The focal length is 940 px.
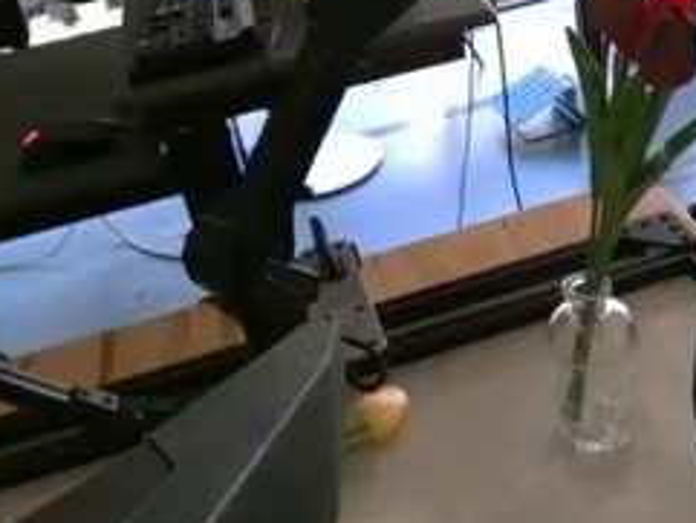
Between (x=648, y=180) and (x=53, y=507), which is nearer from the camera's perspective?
(x=53, y=507)

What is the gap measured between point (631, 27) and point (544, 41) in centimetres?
299.1

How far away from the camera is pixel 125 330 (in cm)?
94.2

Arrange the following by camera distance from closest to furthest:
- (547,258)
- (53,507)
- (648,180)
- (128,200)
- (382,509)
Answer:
(53,507) < (648,180) < (382,509) < (547,258) < (128,200)

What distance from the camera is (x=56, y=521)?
0.211ft

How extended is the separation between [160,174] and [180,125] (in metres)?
0.063

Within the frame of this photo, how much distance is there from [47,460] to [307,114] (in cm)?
35.0

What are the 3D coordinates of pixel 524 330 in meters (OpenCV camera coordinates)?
(0.155, 0.060, 0.809)

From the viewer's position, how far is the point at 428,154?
3.006 m

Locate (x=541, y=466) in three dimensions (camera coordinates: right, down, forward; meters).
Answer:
(0.141, 0.147, 0.675)

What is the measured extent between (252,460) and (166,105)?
1060 mm

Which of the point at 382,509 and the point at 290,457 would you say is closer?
the point at 290,457

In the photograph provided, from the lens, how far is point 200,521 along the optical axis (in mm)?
63

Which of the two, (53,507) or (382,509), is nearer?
(53,507)

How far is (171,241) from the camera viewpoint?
9.366 ft

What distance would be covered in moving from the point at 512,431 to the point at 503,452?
0.022 m

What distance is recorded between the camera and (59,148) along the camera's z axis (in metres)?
1.192

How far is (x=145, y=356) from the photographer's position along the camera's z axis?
88.7cm

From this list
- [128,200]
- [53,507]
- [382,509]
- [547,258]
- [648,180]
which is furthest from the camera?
[128,200]

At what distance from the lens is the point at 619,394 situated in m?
0.663

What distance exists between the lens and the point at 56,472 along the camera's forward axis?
2.615 feet

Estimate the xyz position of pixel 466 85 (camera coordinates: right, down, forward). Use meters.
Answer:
(0.445, -0.654, 3.415)

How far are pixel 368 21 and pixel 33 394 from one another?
0.388m
